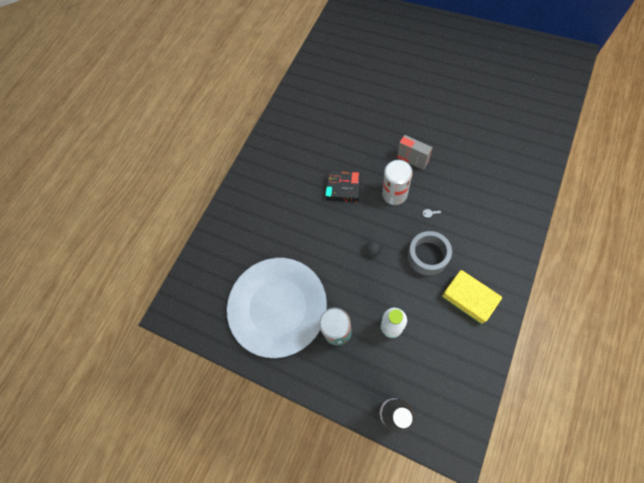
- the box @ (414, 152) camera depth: 105.5 centimetres.
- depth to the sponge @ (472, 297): 92.3 centimetres.
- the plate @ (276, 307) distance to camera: 99.4 centimetres.
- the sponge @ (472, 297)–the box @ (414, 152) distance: 39.8 centimetres.
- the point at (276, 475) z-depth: 142.5 centimetres.
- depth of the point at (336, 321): 85.1 centimetres.
